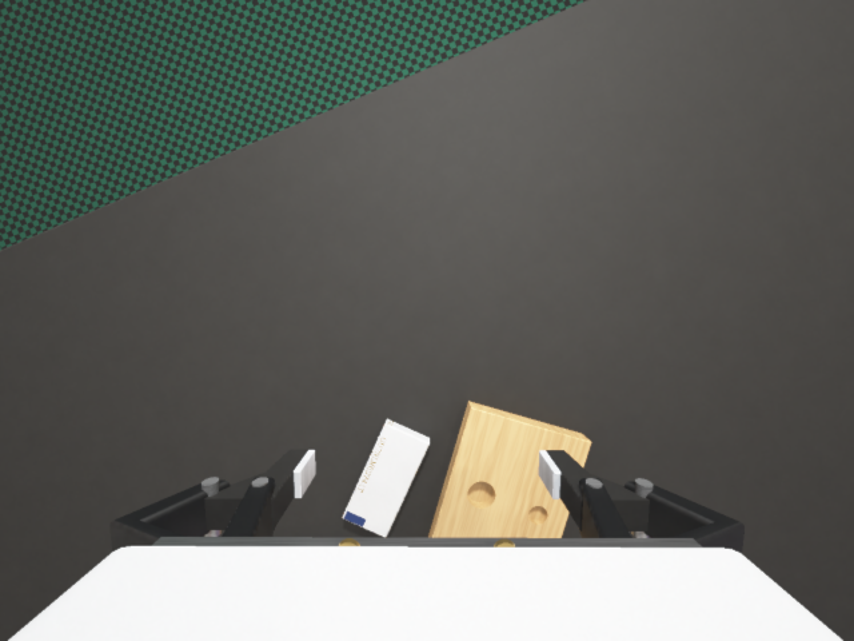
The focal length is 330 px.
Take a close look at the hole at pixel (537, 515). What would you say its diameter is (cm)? 1 cm
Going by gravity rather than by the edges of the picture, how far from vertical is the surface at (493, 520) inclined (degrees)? 90°
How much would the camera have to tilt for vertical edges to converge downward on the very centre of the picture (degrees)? 3°
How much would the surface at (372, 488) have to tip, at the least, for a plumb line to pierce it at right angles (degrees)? 0°
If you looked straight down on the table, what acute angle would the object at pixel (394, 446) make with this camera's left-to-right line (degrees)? 66°
